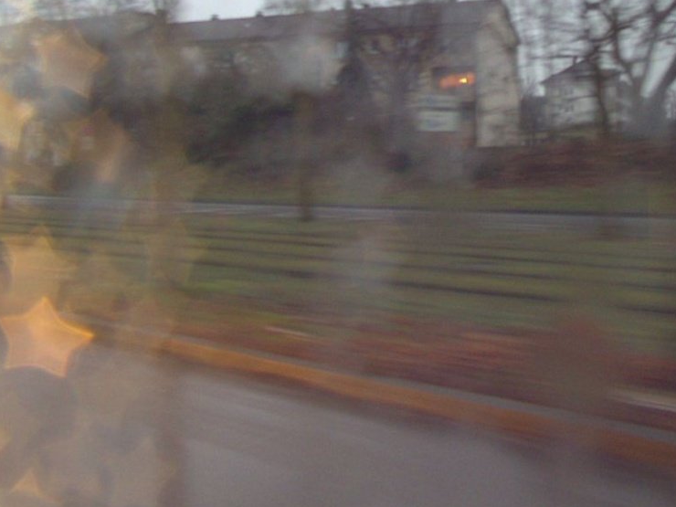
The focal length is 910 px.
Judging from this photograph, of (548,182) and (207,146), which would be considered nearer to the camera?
(548,182)

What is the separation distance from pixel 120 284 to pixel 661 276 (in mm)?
6263

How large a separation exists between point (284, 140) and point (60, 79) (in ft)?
60.1

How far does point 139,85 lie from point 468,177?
23.0 m

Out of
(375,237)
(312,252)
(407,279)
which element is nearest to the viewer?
(407,279)

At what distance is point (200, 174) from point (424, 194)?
1494 cm

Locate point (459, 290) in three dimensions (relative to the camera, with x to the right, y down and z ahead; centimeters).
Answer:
(134, 39, 993)

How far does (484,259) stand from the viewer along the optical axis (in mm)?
13100

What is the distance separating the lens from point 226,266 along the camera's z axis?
12980 mm

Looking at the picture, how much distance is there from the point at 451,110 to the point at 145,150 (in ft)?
77.7

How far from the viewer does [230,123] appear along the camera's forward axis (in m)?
45.1

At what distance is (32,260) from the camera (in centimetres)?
1416

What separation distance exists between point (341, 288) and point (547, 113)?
98.9 feet

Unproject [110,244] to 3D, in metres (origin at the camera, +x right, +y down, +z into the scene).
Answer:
(-4.17, -0.21, 17.48)

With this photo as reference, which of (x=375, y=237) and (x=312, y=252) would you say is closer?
(x=312, y=252)

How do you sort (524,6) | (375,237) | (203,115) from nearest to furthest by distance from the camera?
(375,237)
(524,6)
(203,115)

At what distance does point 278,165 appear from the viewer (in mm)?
40346

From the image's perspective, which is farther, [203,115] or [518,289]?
[203,115]

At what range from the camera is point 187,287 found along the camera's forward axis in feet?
32.7

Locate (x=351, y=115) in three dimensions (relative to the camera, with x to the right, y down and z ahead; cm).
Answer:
(69, -646, 4358)

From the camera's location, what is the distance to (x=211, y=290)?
9.39 metres

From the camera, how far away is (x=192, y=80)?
50592mm

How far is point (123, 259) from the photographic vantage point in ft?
46.0
